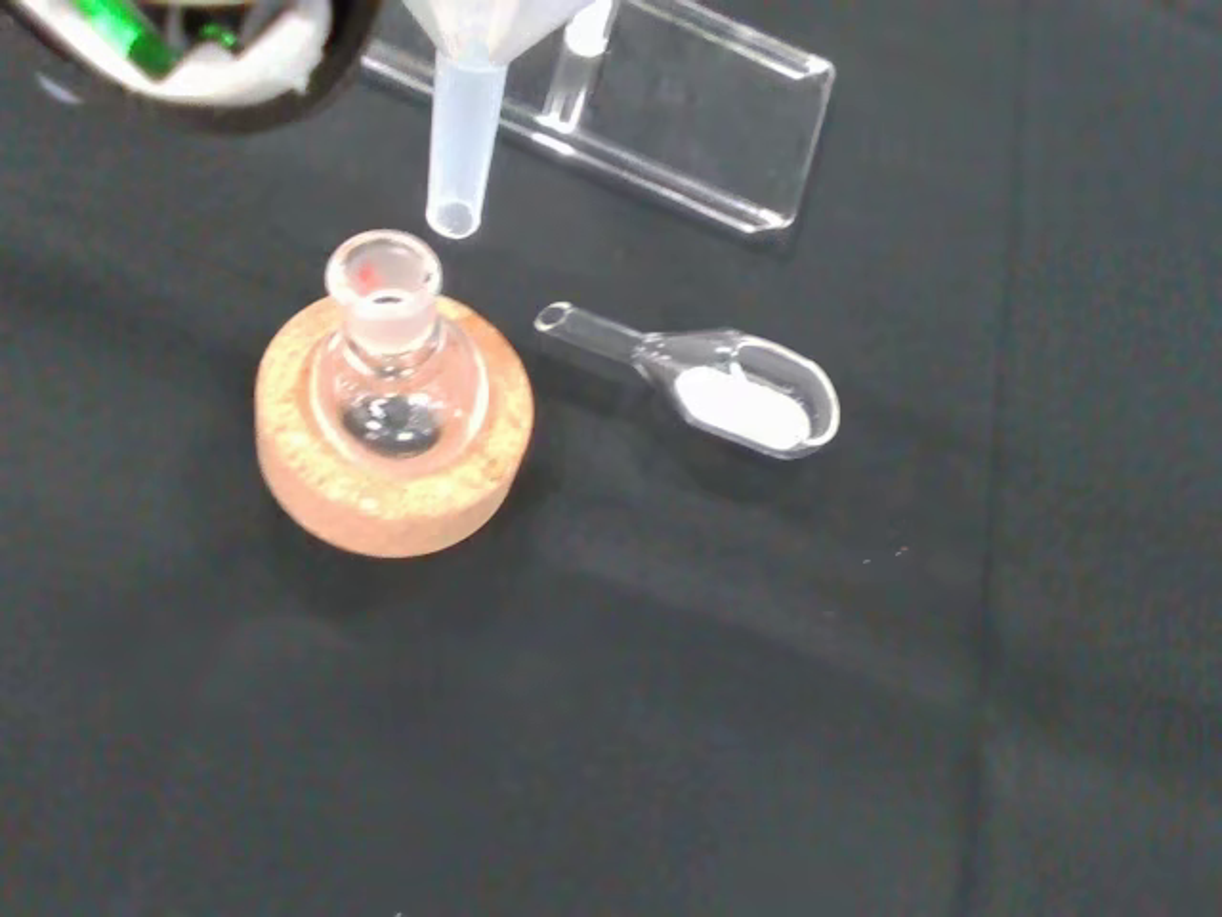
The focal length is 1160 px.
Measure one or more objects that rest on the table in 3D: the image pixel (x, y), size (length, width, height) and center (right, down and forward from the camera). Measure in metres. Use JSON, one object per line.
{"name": "glass weighing scoop", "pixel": [760, 396], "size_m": [0.106, 0.030, 0.025], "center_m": [0.026, -0.028, 0.390]}

